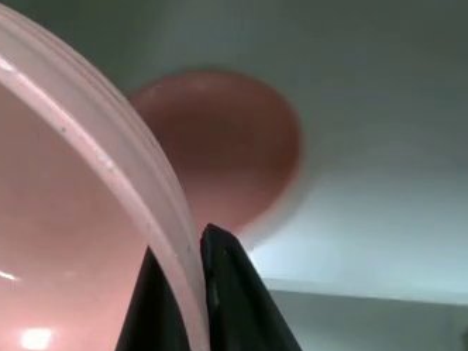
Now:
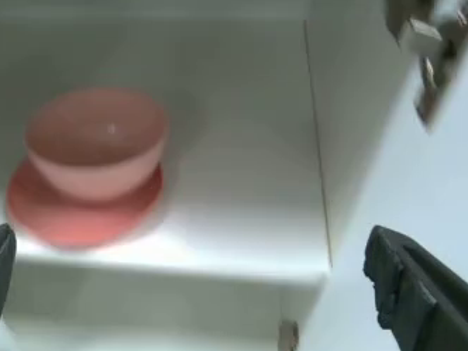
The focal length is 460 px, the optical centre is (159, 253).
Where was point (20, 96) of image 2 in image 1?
[73, 42]
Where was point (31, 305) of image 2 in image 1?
hidden
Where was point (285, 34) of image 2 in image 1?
out of view
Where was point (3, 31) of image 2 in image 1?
out of view
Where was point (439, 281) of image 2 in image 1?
on the gripper
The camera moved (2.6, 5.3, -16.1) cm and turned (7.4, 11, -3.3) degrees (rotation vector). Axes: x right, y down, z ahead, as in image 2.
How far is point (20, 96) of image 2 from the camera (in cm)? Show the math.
Same point in image 1: (73, 42)
Lens distortion: small
With the camera's turn undone = (73, 42) rotated by (-7.4, -11, 3.3) degrees = (-5, 94)
Parallax in x = -5 − 20 = -25 px
Pixels from centre = -5 − 159 = -164 px
Depth = (focal length × move right − pixels from centre × move ahead) / parallax = (460 × 2.6 − (-164) × (-16.1)) / (-25) = (1196 − 2640.4) / (-25) = -1444.4 / (-25) = 57.8 cm
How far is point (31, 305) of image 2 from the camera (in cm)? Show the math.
Same point in image 1: hidden, so can't triangulate
Depth ≈ 71.9 cm
